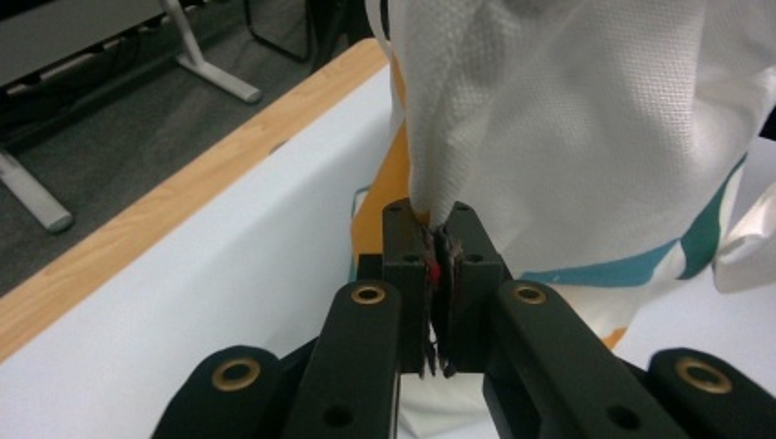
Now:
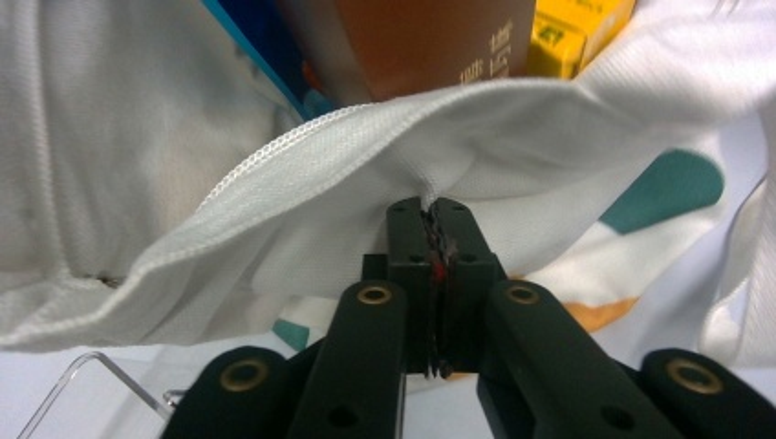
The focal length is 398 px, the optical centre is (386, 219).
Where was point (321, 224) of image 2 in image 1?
hidden
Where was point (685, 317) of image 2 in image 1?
hidden
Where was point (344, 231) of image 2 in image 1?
hidden
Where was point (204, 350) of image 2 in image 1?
hidden
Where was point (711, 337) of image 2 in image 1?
hidden
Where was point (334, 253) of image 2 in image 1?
hidden
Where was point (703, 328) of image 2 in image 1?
hidden
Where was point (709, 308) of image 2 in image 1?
hidden
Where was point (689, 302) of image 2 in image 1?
hidden
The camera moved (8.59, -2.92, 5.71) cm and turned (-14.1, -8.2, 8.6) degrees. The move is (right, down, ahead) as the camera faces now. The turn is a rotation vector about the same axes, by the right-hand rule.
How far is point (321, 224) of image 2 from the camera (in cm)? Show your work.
In image 1: hidden, so can't triangulate
Estimated depth ≈ 10.8 cm
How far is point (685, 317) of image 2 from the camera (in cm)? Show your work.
In image 1: hidden, so can't triangulate
Estimated depth ≈ 17.9 cm
